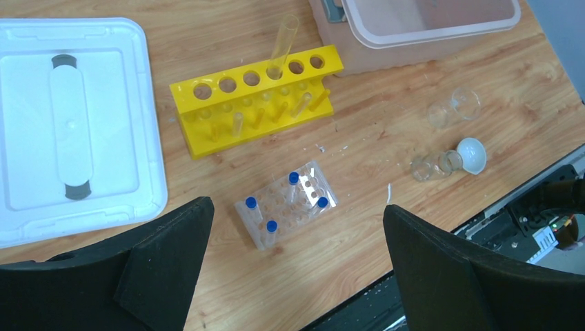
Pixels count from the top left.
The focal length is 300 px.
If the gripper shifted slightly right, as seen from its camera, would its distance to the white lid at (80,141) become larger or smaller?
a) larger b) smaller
a)
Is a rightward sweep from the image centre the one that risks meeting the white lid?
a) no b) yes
a)
